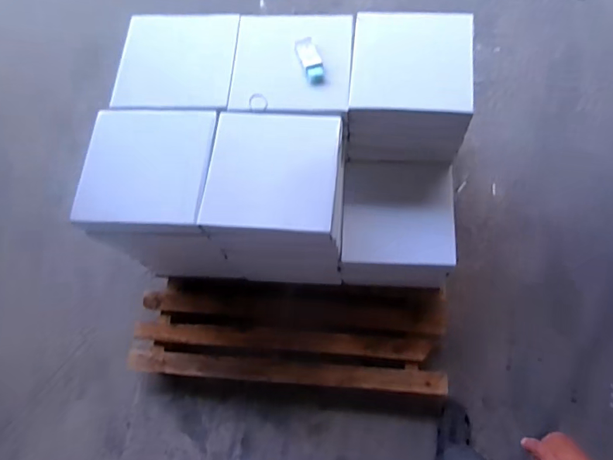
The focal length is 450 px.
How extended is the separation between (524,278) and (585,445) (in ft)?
1.784

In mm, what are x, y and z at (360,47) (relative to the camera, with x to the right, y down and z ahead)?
(151, -501, 1217)

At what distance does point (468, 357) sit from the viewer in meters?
1.468

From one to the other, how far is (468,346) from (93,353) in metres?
1.304

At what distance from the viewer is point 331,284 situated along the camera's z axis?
1449 millimetres

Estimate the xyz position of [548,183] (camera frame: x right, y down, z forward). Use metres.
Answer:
(0.912, -0.175, 1.613)

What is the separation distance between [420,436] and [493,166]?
99.4cm

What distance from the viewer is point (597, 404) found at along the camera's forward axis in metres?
1.374

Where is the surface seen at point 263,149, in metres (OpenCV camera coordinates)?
(-0.107, -0.208, 1.162)

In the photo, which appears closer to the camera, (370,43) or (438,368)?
(370,43)

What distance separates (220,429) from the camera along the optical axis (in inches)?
58.78

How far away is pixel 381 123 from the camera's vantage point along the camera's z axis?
1.315m

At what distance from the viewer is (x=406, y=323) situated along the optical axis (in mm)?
1432

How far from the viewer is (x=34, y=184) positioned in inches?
76.04

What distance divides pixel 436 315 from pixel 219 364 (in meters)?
0.722

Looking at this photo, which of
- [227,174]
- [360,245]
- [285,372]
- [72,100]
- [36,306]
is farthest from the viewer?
[72,100]

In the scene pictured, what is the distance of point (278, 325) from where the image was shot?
145.2cm

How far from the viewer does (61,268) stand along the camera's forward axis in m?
1.777

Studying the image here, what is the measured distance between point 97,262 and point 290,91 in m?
1.036

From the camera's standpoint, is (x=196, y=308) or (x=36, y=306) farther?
(x=36, y=306)

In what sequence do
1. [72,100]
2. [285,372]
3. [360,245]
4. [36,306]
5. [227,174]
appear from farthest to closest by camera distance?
[72,100] → [36,306] → [285,372] → [360,245] → [227,174]

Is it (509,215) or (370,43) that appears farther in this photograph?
(509,215)

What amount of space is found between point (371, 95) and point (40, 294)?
145.5 centimetres
